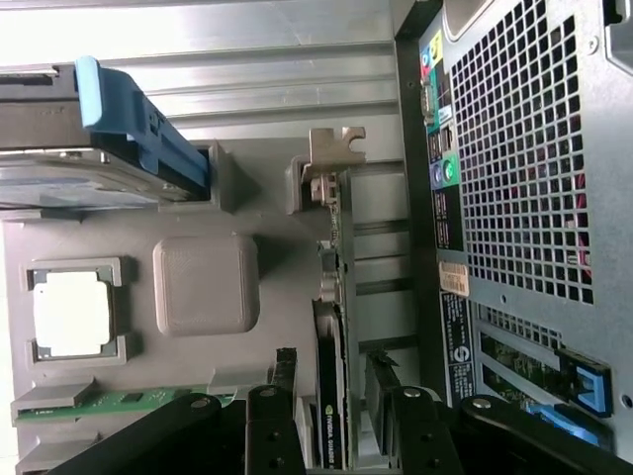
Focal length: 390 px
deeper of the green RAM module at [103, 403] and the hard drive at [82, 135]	the green RAM module
